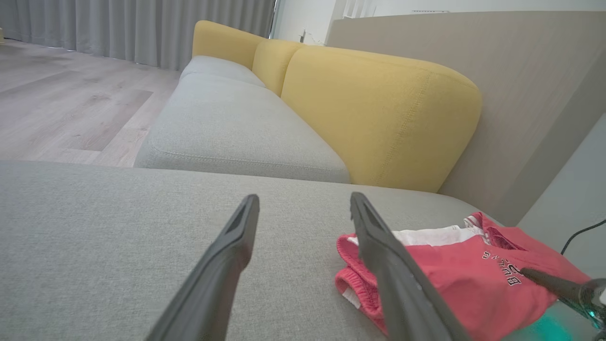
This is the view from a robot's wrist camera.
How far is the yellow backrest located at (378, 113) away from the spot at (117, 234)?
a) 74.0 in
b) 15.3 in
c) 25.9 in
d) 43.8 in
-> c
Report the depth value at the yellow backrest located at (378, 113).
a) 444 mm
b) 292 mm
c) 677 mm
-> c
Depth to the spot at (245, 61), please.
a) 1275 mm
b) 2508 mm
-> b
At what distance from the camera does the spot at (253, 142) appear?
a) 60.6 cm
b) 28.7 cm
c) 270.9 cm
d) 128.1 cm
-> a
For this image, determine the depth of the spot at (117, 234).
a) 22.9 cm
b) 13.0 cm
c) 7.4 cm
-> a
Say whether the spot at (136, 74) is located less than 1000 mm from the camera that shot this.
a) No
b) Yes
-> a
